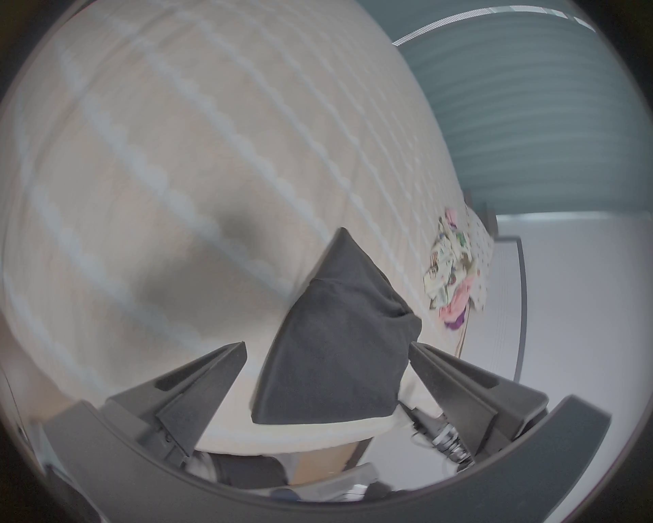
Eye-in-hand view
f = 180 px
Work out how far the spot at <306, 347> is from the camera's viewpoint. Use centimeters.
16.9 cm
When you look at this picture and think about how far things are from the camera, which would you say is nearer, the spot at <413, 213> or the spot at <437, 223>?
The spot at <413, 213>
Camera distance of the spot at <304, 347> (centimeters)?
16.8 cm
Give me the range from the camera to the spot at <310, 306>. Use centimeters.
17.1 cm
Could you work out the distance between the spot at <310, 306> and the spot at <281, 200> (centimeters)?
10.7 cm
How far does the spot at <281, 200> lie from the point of view of this shot (centimeters)?
16.1 cm
Distance of the spot at <277, 300> from the lens (centimeters)?
16.0 cm
